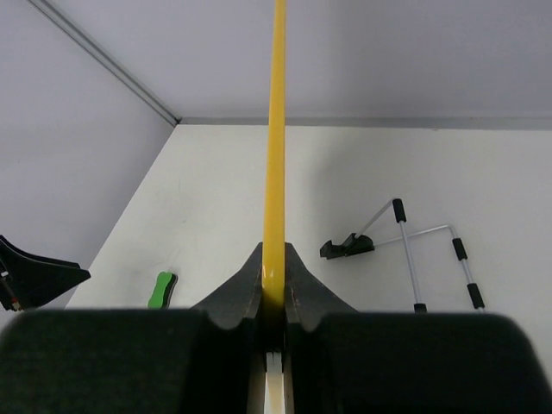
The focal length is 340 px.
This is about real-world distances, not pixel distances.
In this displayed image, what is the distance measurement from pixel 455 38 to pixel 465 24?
2.0 centimetres

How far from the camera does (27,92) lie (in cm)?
73.5

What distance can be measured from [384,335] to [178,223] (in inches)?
28.58

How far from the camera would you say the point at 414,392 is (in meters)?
0.029

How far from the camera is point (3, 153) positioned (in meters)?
0.722

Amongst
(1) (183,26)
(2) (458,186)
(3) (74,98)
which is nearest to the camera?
(2) (458,186)

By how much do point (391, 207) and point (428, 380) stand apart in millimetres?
474

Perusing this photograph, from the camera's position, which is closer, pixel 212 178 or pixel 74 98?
pixel 212 178

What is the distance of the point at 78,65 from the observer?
79.6 cm

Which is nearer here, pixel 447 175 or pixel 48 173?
pixel 447 175

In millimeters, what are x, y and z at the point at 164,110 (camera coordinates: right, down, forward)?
(-323, -288, 960)

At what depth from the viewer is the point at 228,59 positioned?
636 mm

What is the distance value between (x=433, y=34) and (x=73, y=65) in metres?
0.785

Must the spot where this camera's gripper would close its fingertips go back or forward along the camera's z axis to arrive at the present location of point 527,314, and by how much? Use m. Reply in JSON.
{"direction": "forward", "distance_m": 0.190}

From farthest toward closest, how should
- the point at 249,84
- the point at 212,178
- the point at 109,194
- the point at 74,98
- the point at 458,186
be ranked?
the point at 109,194, the point at 74,98, the point at 212,178, the point at 249,84, the point at 458,186

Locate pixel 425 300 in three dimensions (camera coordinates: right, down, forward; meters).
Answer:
(0.176, 0.105, 0.396)

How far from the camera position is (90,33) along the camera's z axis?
77.3 centimetres

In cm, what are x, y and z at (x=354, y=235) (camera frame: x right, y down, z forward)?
(10.2, 3.2, 44.7)

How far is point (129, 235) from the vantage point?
80.9 cm

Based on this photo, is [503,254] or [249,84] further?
[249,84]

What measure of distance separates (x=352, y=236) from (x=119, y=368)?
0.431 metres

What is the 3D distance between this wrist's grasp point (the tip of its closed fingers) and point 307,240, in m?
0.381

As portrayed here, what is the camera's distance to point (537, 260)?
1.167 ft

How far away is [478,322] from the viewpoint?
33mm

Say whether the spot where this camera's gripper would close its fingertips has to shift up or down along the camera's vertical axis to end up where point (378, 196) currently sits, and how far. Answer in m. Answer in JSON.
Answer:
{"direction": "up", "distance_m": 0.040}

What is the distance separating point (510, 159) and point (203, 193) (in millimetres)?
548

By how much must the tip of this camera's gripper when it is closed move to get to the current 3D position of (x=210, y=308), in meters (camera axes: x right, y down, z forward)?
(-0.014, 0.005, -0.072)
